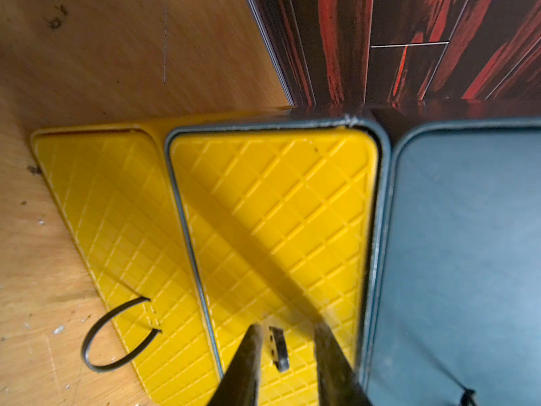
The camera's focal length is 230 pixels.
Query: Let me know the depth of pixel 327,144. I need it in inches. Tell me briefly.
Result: Estimated at 2.5 inches.
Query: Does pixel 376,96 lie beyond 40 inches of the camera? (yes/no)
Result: no
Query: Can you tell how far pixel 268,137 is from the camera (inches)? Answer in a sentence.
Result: I'd say 2.7 inches.
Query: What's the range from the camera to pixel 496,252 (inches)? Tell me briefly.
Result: About 2.3 inches.
